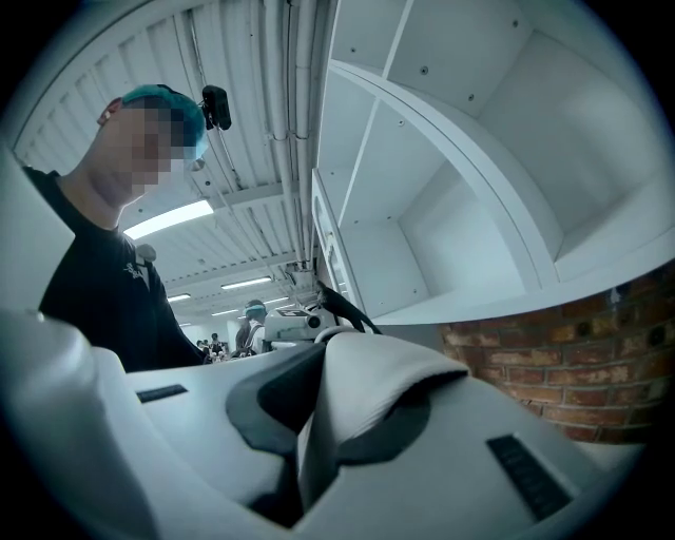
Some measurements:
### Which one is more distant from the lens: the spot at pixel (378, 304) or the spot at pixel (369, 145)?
the spot at pixel (378, 304)

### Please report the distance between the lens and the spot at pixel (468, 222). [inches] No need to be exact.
12 inches

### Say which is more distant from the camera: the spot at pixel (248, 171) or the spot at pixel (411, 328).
the spot at pixel (248, 171)

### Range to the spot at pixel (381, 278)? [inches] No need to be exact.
19 inches

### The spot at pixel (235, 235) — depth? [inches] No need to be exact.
93 inches

